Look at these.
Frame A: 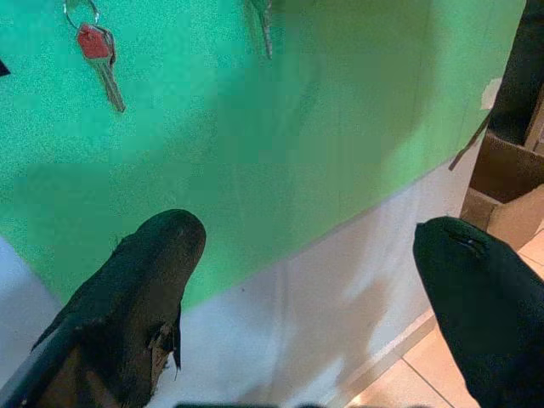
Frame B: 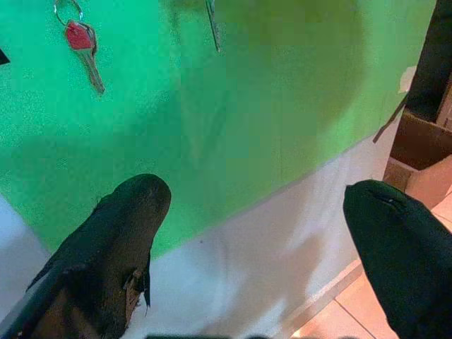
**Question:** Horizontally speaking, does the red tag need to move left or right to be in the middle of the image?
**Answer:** right

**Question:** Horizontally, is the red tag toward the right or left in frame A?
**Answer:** left

